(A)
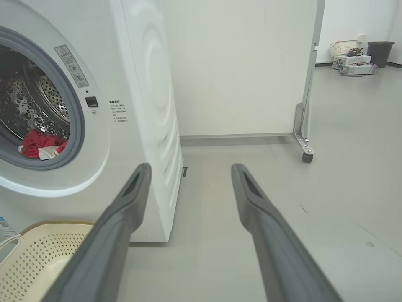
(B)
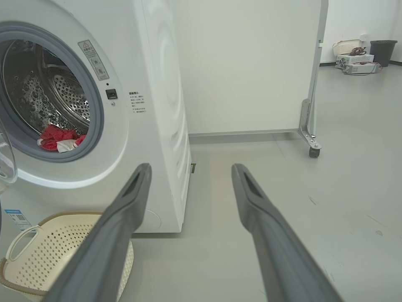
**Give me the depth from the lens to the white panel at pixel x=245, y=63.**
About 93.4 cm.

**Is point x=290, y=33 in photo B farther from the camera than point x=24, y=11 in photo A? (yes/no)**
Yes.

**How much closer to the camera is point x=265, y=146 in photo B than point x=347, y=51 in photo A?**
135.2 cm.

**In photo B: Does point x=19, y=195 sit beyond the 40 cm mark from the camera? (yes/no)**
Yes.

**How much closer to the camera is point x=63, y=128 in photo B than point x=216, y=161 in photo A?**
41.4 cm.

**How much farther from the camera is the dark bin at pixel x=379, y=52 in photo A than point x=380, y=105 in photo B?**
79.1 cm.

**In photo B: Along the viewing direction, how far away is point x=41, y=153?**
About 51.0 cm.

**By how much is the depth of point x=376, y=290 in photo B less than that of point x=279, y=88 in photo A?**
49.6 cm.

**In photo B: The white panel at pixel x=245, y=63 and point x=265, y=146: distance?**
About 41.7 cm.

